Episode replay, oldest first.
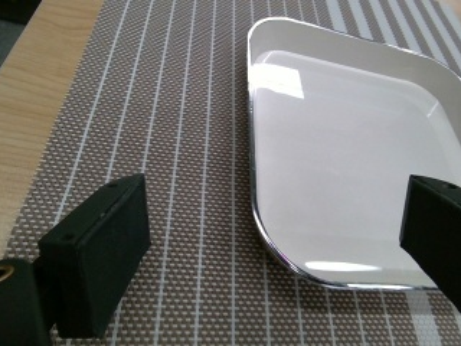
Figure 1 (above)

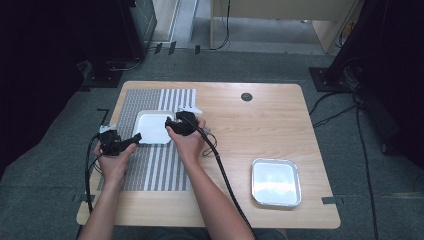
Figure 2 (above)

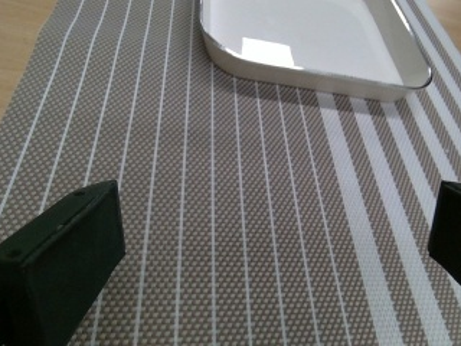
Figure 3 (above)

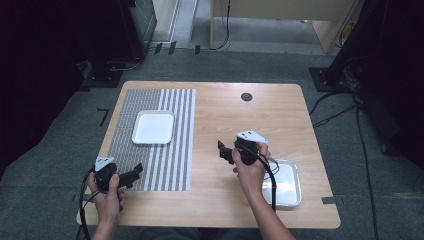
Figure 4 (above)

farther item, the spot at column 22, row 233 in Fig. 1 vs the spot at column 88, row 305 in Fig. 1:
the spot at column 22, row 233 in Fig. 1
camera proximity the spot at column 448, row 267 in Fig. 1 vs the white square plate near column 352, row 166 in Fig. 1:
the spot at column 448, row 267 in Fig. 1
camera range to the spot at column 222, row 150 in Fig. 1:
5.7 inches
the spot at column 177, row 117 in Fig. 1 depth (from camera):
5.9 inches
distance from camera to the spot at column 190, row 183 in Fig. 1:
5.2 inches
